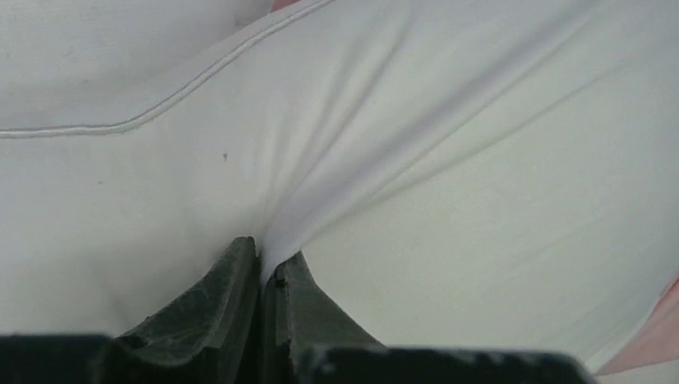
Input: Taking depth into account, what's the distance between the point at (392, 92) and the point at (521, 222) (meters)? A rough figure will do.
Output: 0.07
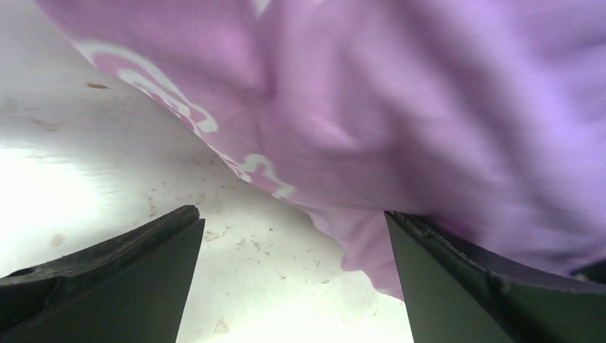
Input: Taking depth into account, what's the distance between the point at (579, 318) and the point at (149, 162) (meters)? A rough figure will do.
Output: 0.27
